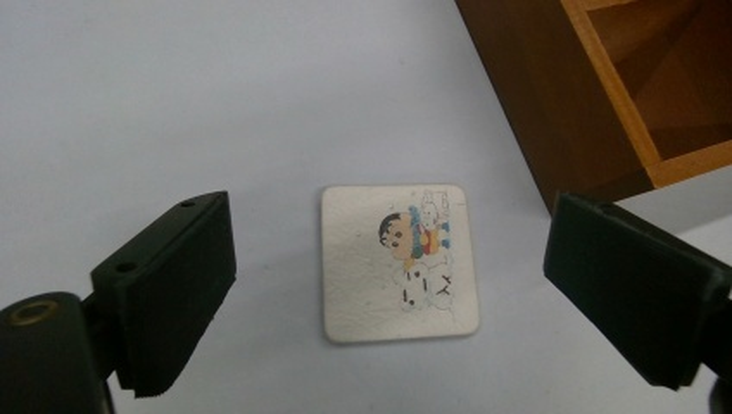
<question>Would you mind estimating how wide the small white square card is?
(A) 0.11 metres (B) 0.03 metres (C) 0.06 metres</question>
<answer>C</answer>
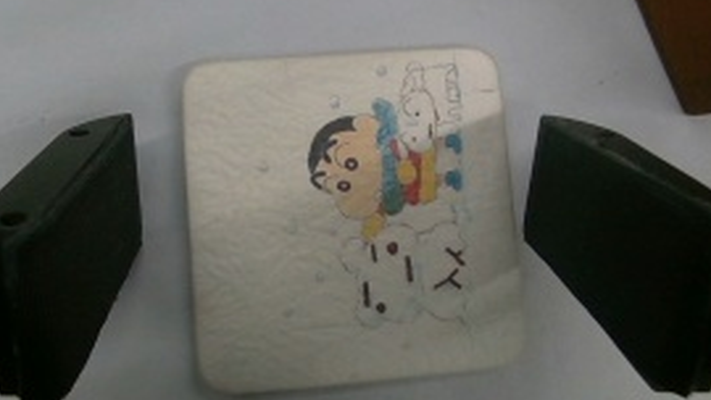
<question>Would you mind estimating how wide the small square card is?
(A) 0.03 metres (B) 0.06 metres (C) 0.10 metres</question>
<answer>B</answer>
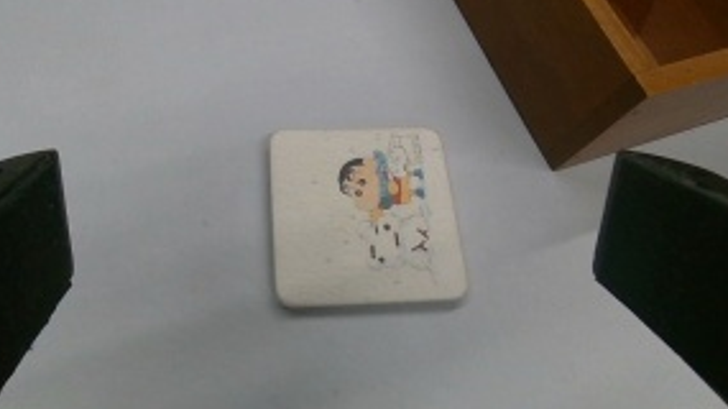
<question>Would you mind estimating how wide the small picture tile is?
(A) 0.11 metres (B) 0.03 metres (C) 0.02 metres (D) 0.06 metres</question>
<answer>D</answer>
